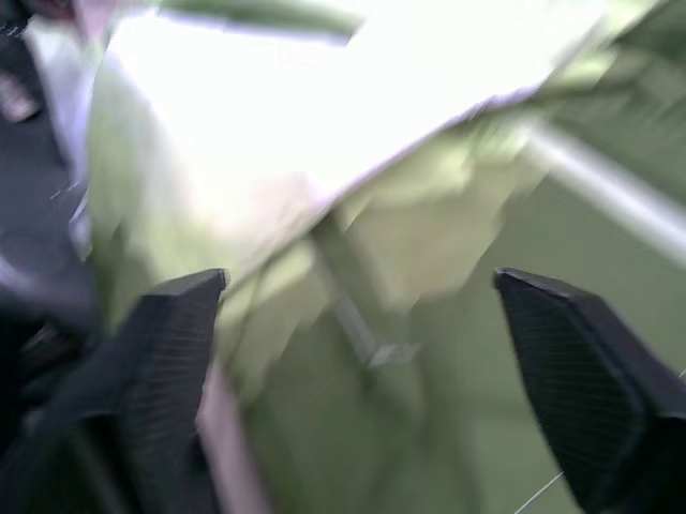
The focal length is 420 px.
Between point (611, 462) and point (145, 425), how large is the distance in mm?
70

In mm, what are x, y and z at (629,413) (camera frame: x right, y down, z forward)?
(42, 23, 61)

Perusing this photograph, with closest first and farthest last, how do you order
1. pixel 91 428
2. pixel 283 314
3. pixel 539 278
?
pixel 91 428, pixel 539 278, pixel 283 314

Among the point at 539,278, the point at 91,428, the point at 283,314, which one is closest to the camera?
the point at 91,428

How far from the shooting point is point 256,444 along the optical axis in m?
0.162

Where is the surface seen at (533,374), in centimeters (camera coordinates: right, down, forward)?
(4.0, 2.4, 8.7)

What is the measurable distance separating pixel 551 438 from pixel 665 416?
0.027 meters

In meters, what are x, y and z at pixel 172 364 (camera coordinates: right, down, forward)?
(-0.027, 0.018, 0.070)

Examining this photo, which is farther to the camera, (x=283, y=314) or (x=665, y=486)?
(x=283, y=314)

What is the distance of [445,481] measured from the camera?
137 millimetres

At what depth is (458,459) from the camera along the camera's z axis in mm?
140

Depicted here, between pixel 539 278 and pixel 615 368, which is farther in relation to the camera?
pixel 539 278

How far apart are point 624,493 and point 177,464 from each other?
7.0 centimetres

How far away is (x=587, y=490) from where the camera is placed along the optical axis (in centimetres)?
6.9

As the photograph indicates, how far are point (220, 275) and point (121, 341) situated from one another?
0.036m

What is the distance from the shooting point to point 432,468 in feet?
0.459

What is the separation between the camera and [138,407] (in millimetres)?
60

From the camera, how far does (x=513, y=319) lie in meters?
0.097

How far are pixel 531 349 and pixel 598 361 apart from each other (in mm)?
22

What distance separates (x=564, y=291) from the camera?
79mm

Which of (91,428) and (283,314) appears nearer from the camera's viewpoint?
(91,428)

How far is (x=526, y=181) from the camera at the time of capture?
20.0 cm

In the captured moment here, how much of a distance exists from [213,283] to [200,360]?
1.9cm
